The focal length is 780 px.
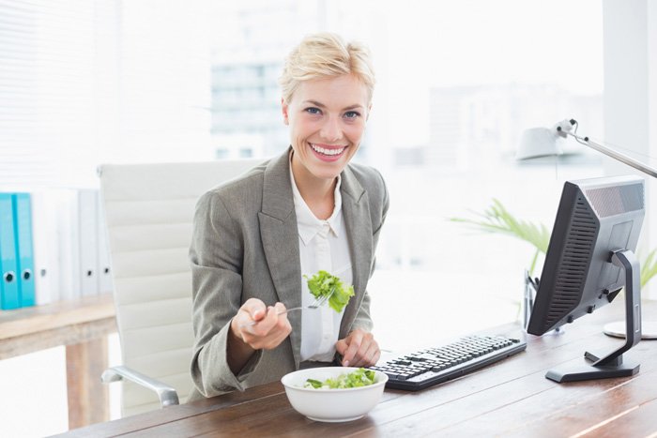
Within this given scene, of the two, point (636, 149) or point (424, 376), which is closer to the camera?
point (424, 376)

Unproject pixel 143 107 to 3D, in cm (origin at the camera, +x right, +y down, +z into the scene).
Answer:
(-80, -48, 337)

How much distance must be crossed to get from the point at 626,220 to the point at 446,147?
589cm

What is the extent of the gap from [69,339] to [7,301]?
33 cm

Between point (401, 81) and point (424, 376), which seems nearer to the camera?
point (424, 376)

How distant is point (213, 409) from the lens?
1399mm

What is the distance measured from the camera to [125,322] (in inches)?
81.0

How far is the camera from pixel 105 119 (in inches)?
127

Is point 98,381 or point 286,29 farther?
point 286,29

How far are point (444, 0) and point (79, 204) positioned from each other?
10.8 ft

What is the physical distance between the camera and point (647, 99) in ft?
10.6

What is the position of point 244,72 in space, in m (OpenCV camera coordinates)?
(-0.59, -1.03, 5.50)

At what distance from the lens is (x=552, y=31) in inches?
185

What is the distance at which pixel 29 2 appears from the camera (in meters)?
2.84

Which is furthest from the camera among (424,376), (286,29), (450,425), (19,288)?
(286,29)

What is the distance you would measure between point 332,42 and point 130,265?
83 cm

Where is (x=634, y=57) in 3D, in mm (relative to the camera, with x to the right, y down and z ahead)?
(1277, -675, 3258)

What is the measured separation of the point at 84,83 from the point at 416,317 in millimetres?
2790

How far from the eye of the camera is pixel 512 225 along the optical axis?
10.1ft

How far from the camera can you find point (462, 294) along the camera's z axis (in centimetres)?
528

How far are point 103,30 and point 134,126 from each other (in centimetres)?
41

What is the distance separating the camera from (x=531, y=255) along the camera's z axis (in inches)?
163

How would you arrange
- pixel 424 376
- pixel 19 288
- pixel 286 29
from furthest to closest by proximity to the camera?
pixel 286 29 → pixel 19 288 → pixel 424 376
